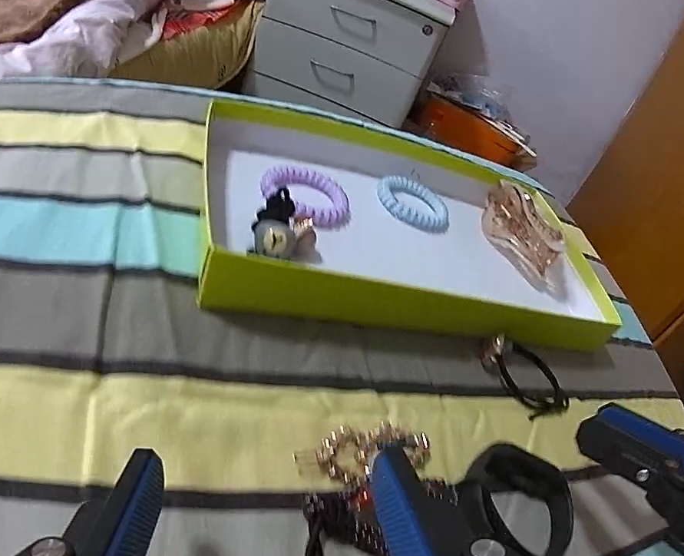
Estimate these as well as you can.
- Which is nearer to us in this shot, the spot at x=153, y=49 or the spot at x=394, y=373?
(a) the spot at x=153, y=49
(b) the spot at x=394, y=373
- b
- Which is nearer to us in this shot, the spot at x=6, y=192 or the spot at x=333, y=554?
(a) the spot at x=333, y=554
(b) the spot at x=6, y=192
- a
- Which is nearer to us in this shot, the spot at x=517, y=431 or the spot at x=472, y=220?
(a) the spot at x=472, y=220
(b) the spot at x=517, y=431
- b
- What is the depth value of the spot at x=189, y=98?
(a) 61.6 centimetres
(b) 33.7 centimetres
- b
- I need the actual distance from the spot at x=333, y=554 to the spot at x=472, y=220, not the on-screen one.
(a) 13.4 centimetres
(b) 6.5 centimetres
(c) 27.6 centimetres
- c
